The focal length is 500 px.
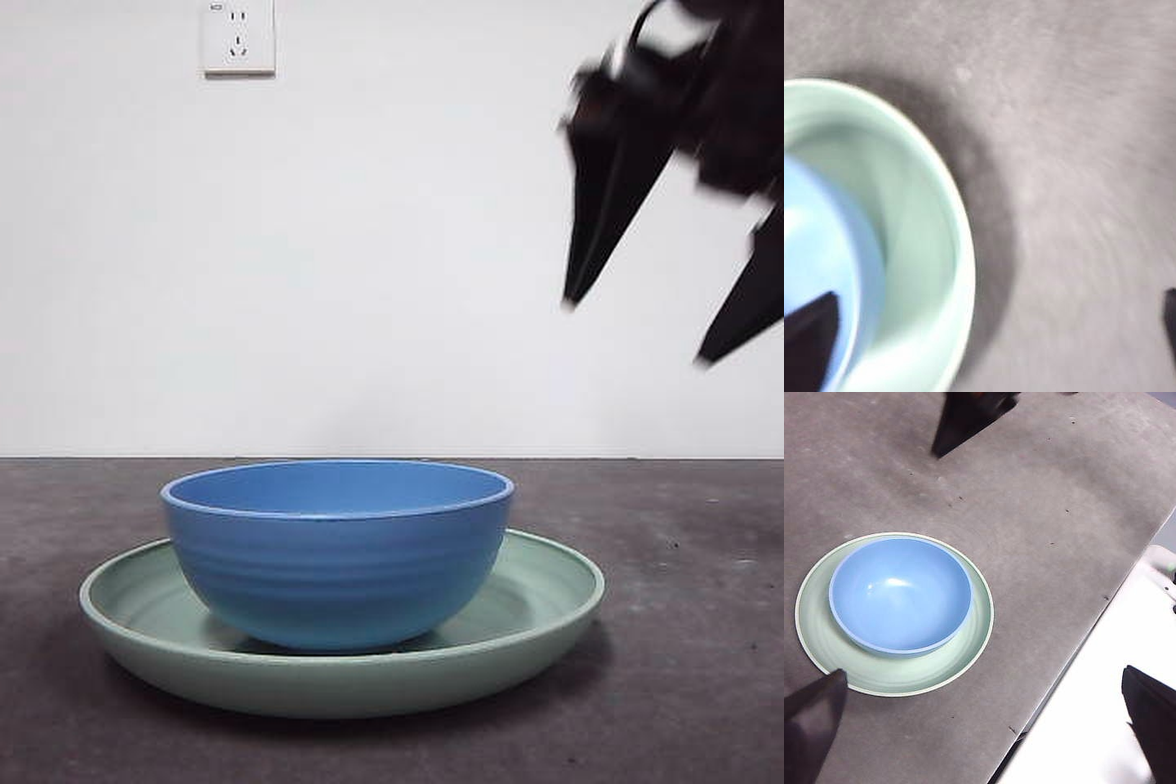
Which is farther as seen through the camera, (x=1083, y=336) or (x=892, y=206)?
(x=892, y=206)

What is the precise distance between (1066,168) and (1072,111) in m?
0.027

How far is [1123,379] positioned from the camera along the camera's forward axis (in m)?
0.233

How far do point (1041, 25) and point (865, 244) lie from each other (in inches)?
5.33

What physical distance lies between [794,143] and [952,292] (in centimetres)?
13.0

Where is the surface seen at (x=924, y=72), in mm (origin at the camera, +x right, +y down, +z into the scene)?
(-29, -65, 268)

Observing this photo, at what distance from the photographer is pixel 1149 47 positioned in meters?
0.226

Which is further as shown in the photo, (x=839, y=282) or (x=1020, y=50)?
(x=839, y=282)

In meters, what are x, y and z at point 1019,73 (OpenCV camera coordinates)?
(0.019, -0.061, 0.248)

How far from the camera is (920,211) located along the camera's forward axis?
26.3 centimetres

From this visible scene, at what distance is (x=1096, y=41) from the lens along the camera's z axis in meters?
0.234

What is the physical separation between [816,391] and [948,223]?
0.147 metres

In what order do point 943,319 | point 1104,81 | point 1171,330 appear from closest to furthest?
1. point 1171,330
2. point 1104,81
3. point 943,319

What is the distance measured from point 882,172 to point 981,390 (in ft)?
0.405

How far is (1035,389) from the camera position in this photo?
249mm

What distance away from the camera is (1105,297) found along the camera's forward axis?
23.6 centimetres

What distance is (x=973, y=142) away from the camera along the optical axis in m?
0.258

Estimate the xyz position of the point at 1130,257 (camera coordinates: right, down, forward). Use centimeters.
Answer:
(6.9, 2.8, 23.1)

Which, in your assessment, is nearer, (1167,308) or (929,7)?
(1167,308)

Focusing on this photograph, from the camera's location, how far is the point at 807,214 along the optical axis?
28.1 centimetres

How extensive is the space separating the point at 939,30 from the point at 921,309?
5.74 inches

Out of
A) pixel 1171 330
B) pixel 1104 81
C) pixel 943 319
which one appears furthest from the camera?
pixel 943 319

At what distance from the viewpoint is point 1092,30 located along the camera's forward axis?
23.5 cm
